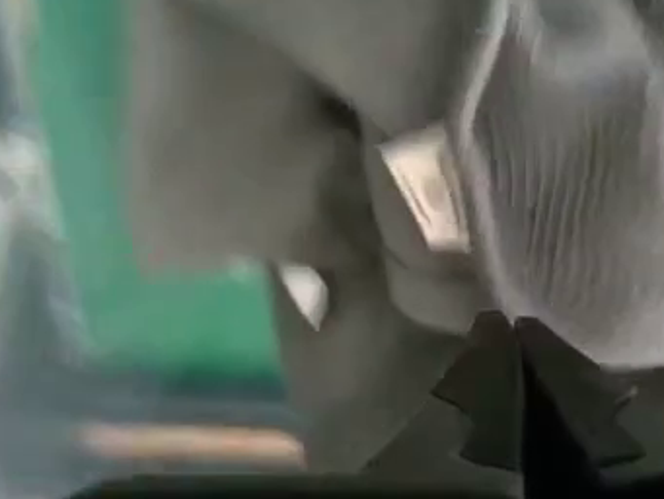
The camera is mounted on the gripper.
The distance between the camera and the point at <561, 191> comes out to 11.7 centimeters.
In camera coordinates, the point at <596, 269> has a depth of 11.6 centimeters.
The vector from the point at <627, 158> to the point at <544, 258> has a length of 2.6 centimeters.
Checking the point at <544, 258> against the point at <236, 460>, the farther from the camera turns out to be the point at <236, 460>.
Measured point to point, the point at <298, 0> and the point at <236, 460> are 25.0 centimeters apart.
